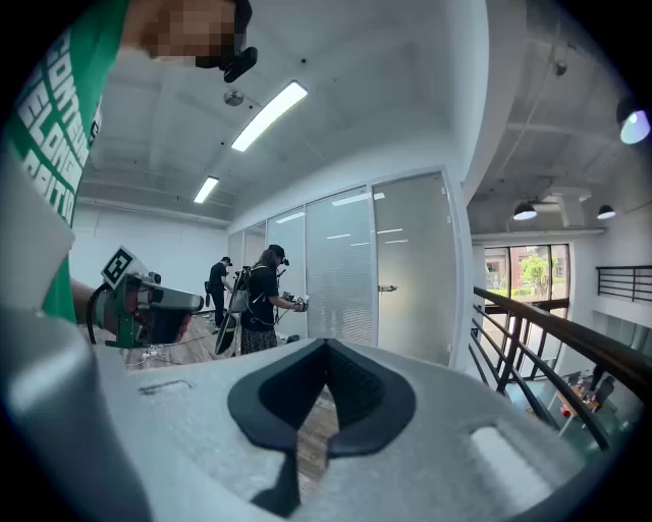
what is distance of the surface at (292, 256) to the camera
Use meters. 2.54
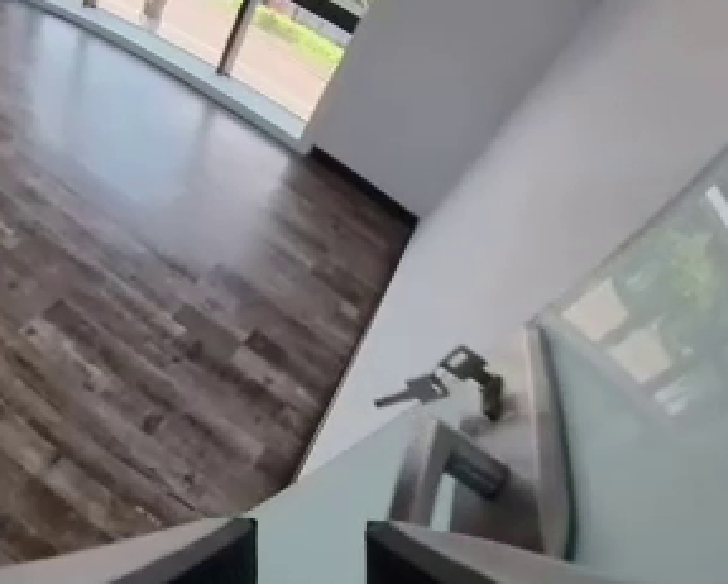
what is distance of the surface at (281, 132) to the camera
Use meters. 2.59
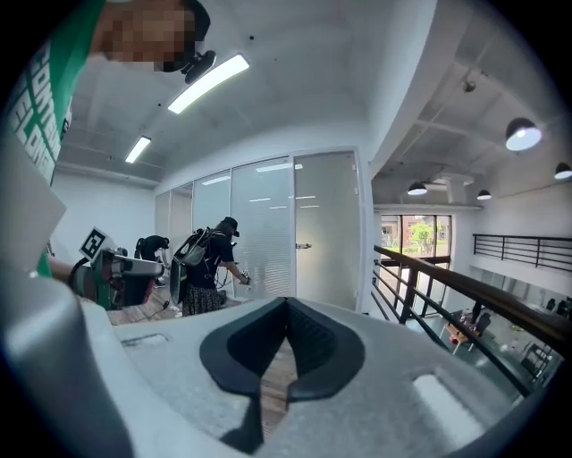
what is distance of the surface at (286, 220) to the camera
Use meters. 1.87
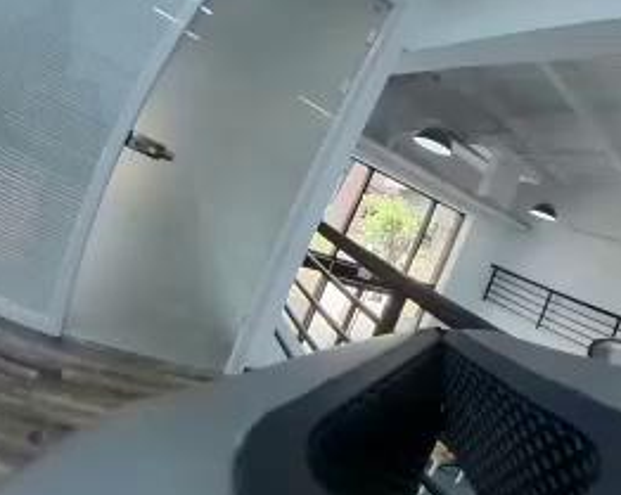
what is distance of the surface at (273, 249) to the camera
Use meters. 1.97
